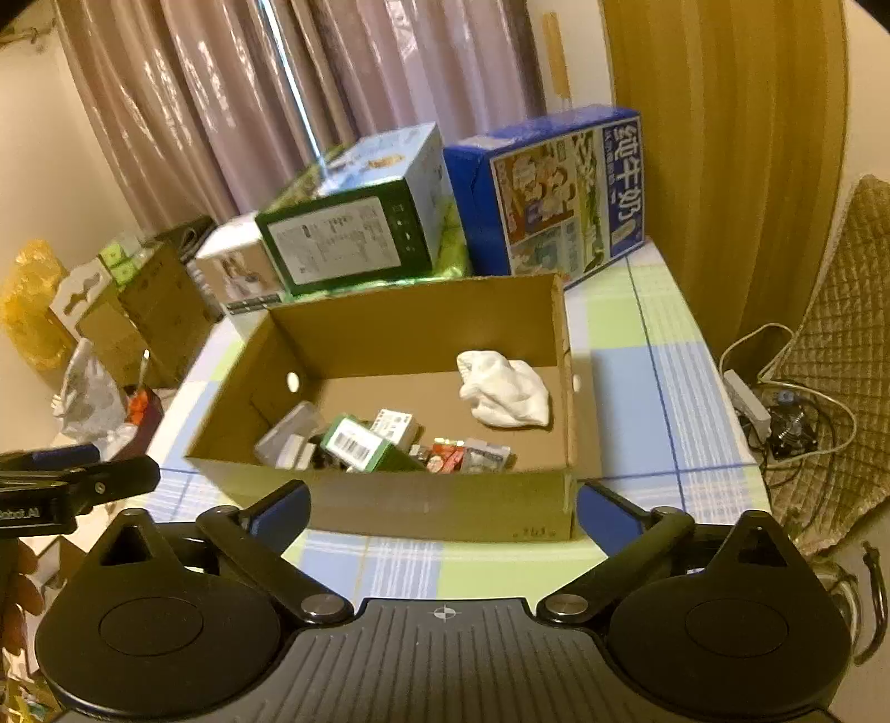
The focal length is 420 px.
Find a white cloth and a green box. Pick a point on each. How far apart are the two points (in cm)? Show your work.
White cloth: pixel (505, 392), depth ≈ 41.0 cm
Green box: pixel (362, 214), depth ≈ 43.6 cm
Difference in the image plane ≈ 25.1 cm
Depth difference = 43.6 - 41.0 = 2.6 cm
Straight-line distance = sqrt(difference in the image plane^2 + depth difference^2) = sqrt(25.1^2 + 2.6^2) = 25.2 cm
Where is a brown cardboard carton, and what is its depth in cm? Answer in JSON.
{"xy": [369, 352], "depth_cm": 49.6}
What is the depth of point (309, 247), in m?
0.474
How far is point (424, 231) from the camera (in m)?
0.455
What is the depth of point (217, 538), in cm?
7.1
